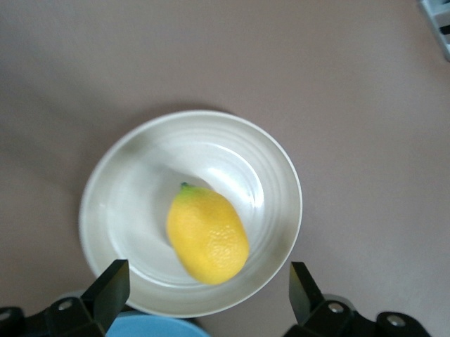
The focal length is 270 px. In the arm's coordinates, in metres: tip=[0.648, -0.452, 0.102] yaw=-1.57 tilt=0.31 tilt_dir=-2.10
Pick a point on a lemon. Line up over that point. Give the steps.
Lemon: at (207, 235)
Where the gripper would land: (197, 240)
Gap right in the picture ~ 0.008 m
Gap up in the picture ~ 0.003 m
Picture right, in the arm's axes = (cos(yaw), sin(yaw)) = (cos(-1.57), sin(-1.57)) = (0.001, -1.000)
Picture up, in the arm's axes = (-sin(yaw), cos(yaw)) = (1.000, 0.001)
Move = gap right * picture right + gap up * picture up = 0.008 * (0.001, -1.000) + 0.003 * (1.000, 0.001) = (0.003, -0.008) m
Goal = tip + move = (0.648, -0.452) + (0.003, -0.008) = (0.651, -0.460) m
Distance to move = sqrt(0.003**2 + (-0.008)**2) = 0.009 m
Lined up to begin with (within 0.02 m)? 0.009 < 0.02, so yes
